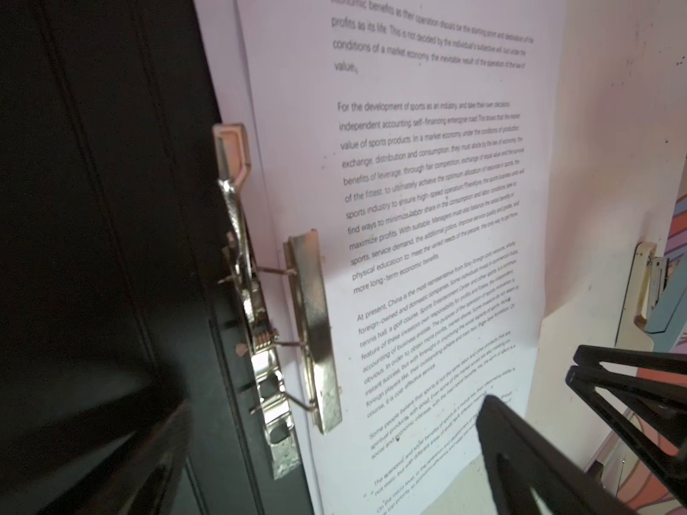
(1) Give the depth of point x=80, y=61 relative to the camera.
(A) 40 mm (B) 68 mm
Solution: B
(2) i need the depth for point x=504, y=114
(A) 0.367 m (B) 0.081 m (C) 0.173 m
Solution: C
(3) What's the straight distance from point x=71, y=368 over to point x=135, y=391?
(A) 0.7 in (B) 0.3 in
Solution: A
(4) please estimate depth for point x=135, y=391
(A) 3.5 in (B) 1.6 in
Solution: A
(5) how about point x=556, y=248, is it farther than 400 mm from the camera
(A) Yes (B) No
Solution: B
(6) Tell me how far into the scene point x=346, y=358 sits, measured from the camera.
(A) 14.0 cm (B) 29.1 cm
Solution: A
